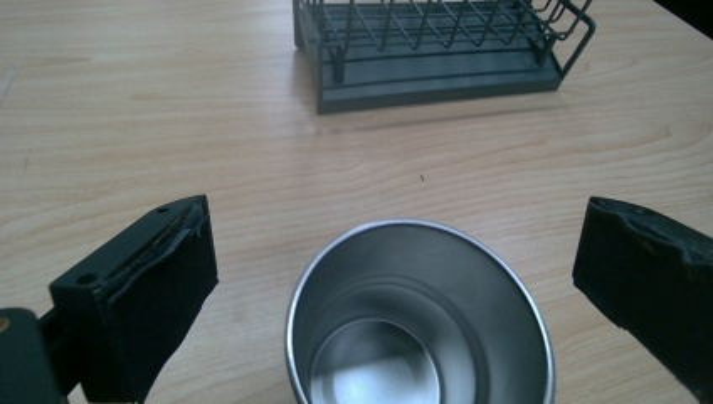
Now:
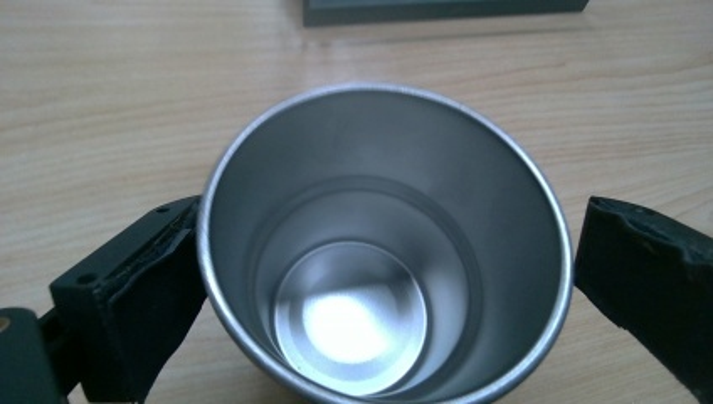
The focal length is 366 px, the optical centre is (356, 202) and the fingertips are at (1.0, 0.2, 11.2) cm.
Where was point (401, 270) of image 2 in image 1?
[415, 343]
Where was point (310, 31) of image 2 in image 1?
[323, 118]
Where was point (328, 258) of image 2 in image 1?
[354, 334]
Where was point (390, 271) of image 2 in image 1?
[406, 345]
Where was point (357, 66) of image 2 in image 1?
[366, 151]
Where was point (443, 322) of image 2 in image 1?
[454, 392]
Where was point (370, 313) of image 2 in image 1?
[390, 384]
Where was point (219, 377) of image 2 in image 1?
out of view
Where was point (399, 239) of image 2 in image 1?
[412, 316]
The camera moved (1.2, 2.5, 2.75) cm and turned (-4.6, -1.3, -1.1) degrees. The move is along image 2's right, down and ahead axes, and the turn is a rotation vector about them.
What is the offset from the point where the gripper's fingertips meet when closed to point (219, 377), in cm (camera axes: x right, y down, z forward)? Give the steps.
Match in image 1: out of view, so can't triangulate
Depth ≈ 13.3 cm
Right of the camera = (x − centre x) × depth ÷ focal length = (219 − 356) × 13.3 ÷ 366 = -5.0 cm
Down from the camera = (y − centre y) × depth ÷ focal length = (377 − 202) × 13.3 ÷ 366 = 6.4 cm
Offset = (right, down, depth) − fingertips = (-5.0, 6.4, 13.3) − (1.0, 0.2, 11.2) = (-6.0, 6.2, 2.1) cm
Between the fingers? no
